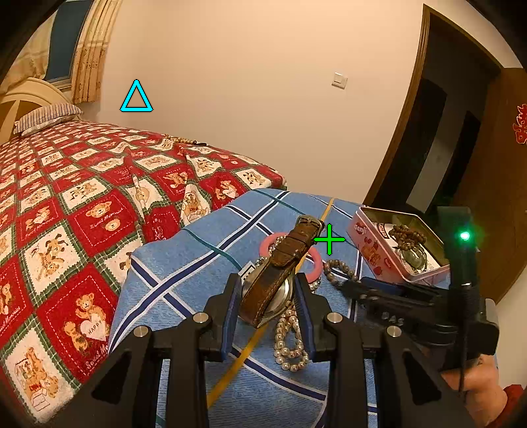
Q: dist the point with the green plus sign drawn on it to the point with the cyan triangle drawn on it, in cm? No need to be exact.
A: 222
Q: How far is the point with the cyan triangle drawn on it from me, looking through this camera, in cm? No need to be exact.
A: 139
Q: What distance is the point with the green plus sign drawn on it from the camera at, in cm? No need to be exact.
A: 29
